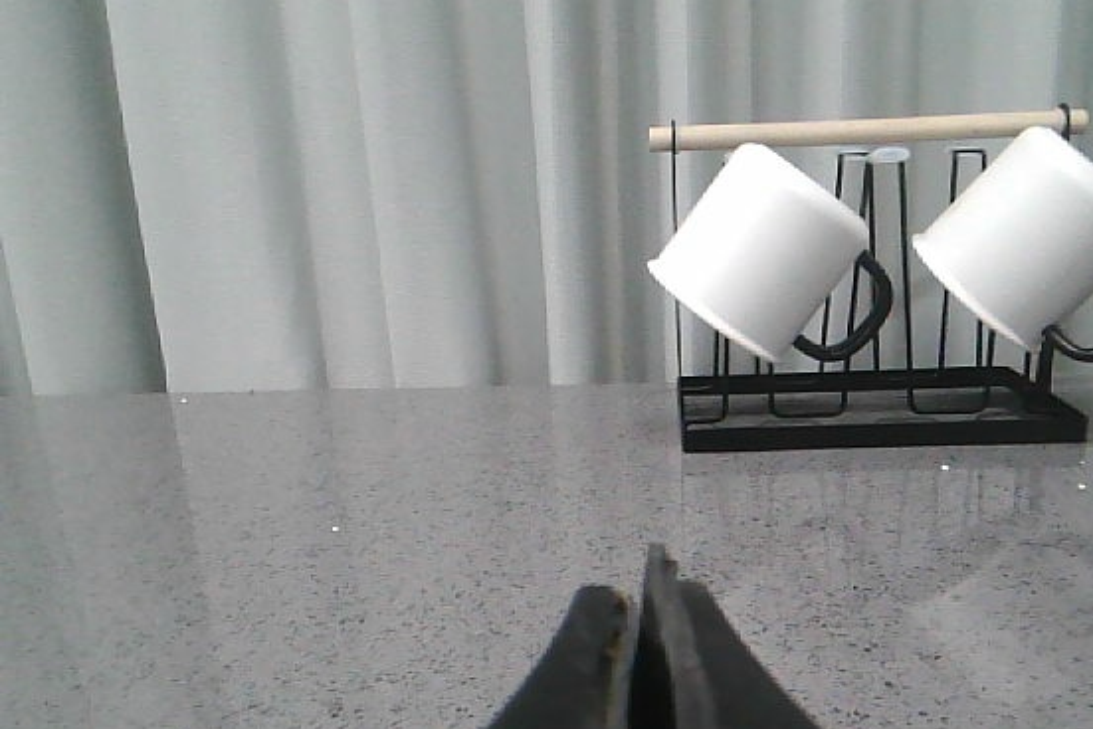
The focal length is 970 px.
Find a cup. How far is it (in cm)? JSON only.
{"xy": [767, 242], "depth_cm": 49.2}
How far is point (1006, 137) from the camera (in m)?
0.56
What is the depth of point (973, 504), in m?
0.47
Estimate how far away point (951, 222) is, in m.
0.52
